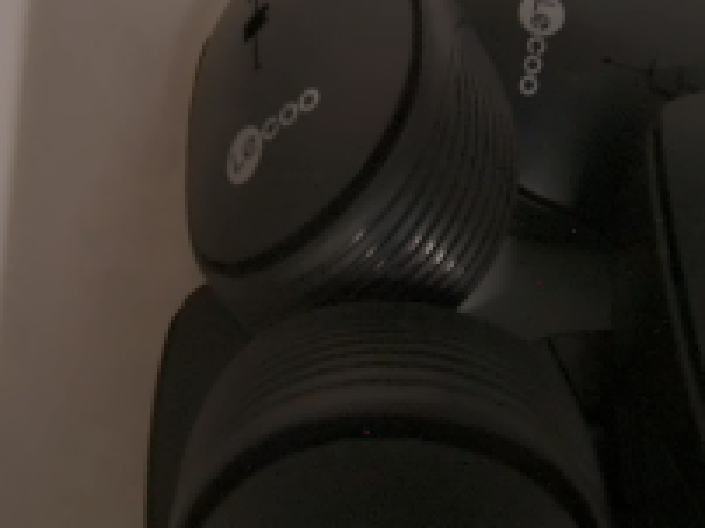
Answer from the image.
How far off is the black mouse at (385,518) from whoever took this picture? 71 mm
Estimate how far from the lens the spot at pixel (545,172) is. 129 mm
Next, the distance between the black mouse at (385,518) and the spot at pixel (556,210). 80 mm
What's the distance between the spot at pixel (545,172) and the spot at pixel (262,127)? 57 mm
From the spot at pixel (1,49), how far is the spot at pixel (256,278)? 46 mm
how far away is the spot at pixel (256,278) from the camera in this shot 101 mm
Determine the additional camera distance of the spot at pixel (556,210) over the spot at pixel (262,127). 27 mm
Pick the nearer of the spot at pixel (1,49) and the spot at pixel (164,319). The spot at pixel (1,49)
